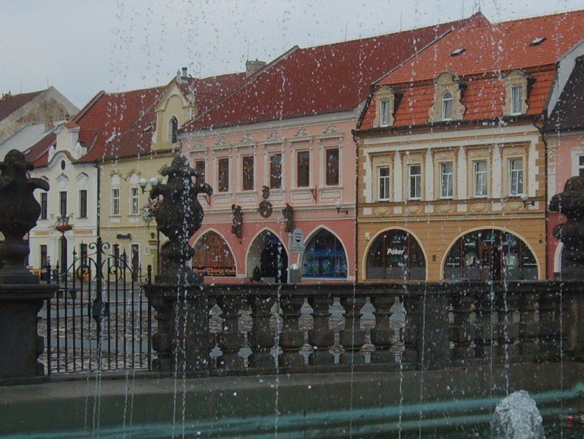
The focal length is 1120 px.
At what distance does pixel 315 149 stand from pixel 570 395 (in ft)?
137

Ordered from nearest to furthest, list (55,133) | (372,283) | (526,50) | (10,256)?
(10,256)
(372,283)
(526,50)
(55,133)

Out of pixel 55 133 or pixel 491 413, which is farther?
pixel 55 133

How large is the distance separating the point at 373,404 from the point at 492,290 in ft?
7.19

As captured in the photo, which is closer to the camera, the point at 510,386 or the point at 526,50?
the point at 510,386

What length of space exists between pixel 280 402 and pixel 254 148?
46.5 meters

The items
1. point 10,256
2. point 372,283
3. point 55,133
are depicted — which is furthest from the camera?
point 55,133

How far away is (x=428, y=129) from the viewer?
49.2m

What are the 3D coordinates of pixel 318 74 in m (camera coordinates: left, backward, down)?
(-1.36, -56.63, -7.37)

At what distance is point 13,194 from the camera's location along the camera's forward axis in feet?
31.4

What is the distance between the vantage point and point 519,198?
4594cm

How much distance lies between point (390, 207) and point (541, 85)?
8952 millimetres

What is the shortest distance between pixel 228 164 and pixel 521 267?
18117mm

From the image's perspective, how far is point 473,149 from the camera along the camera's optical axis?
47709 mm

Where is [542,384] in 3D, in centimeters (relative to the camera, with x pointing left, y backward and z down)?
(-269, -1188, 177)

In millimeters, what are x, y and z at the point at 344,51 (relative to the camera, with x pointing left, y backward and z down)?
(-2716, -57240, -8636)

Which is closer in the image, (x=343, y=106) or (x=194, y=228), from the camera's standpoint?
(x=194, y=228)

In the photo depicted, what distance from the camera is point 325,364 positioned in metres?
10.7

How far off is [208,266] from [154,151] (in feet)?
35.8

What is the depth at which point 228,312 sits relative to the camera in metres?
10.6

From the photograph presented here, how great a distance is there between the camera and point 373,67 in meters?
54.0

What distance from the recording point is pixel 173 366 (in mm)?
10277

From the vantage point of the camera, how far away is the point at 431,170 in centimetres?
4921
